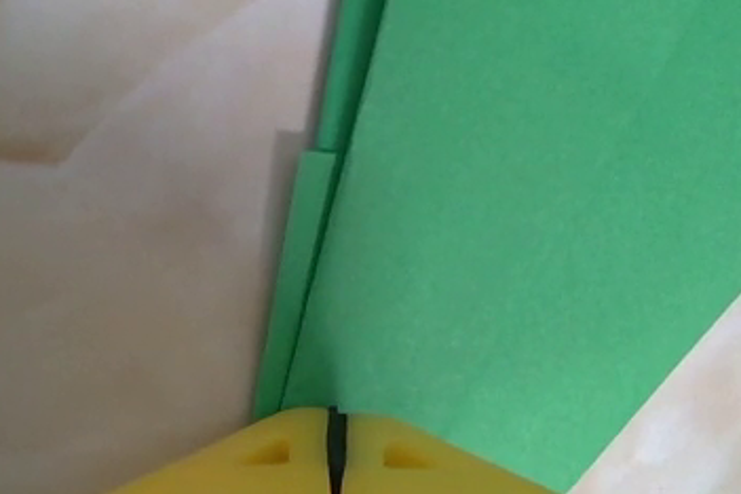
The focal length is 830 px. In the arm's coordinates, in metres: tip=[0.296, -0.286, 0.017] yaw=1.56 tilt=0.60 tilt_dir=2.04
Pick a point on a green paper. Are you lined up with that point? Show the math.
Green paper: at (590, 146)
Spot straight below the gripper: (323, 445)
Error right in the image ≈ 0.038 m
Error up in the image ≈ 0.032 m
Image right, in the arm's axes = (cos(yaw), sin(yaw)) = (cos(1.56), sin(1.56)) = (0.011, 1.000)
Image up, in the arm's axes = (-sin(yaw), cos(yaw)) = (-1.000, 0.011)
Move = error right × image right + error up × image up = 0.038 × (0.011, 1.000) + 0.032 × (-1.000, 0.011) = (-0.032, 0.038) m
New position = tip + move = (0.296, -0.286) + (-0.032, 0.038) = (0.264, -0.248) m
Length of the move = √((-0.032)² + 0.038²) = 0.050 m
Lined up (within 0.02 m)? 0.050 ≥ 0.02, so no
